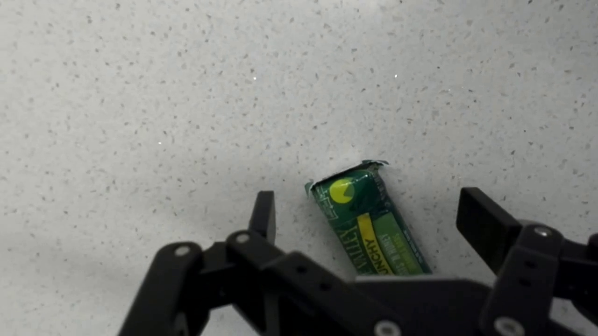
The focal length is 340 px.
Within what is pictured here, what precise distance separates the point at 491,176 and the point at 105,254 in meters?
0.27

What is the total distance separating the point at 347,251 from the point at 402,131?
0.08m

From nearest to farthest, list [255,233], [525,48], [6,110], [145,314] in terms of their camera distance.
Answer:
[145,314]
[255,233]
[525,48]
[6,110]

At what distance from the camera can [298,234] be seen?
22.8 centimetres

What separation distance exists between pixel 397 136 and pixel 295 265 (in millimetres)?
140

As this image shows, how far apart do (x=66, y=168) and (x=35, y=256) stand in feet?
0.25

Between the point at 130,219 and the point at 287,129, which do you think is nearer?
the point at 287,129

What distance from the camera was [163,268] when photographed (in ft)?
0.32

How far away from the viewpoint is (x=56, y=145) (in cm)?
22.7

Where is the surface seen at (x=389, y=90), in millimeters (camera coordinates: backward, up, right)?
(-203, 44, 52)

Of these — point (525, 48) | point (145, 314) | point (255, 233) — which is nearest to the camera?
point (145, 314)

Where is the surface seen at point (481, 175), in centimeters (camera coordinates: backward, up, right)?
(-21.0, -0.7, 11.1)

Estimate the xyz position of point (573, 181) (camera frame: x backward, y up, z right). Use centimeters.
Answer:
(-20.7, -1.1, 16.5)

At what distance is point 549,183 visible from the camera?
8.20 inches

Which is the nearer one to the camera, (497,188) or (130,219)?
(497,188)

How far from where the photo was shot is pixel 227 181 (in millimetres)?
224

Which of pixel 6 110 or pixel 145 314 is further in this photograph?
pixel 6 110

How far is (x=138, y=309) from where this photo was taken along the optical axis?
0.270ft

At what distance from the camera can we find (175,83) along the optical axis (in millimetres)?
212

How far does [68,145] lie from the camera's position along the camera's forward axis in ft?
0.74

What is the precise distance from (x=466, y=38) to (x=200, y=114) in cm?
16.4

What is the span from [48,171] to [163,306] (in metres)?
0.21

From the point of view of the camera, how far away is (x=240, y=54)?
20.5 centimetres
